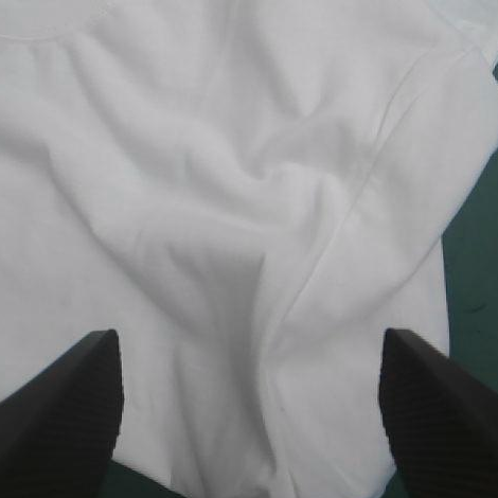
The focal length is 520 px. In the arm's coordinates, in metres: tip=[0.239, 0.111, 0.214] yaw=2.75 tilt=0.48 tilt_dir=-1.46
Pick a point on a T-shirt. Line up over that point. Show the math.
T-shirt: at (227, 182)
Going straight down, the gripper lands at: (310, 313)
Gap right in the image: about -0.042 m
Gap up in the image: about 0.063 m
Image right, in the arm's axes = (cos(yaw), sin(yaw)) = (cos(2.75), sin(2.75)) = (-0.924, 0.382)
Image up, in the arm's axes = (-sin(yaw), cos(yaw)) = (-0.382, -0.924)
Move = gap right * image right + gap up * image up = -0.042 * (-0.924, 0.382) + 0.063 * (-0.382, -0.924) = (0.015, -0.074) m
Target = tip + move = (0.239, 0.111) + (0.015, -0.074) = (0.254, 0.037) m
Length of the move = sqrt(0.015^2 + (-0.074)^2) = 0.076 m
Lined up to begin with (within 0.02 m)? 0.076 >= 0.02, so no
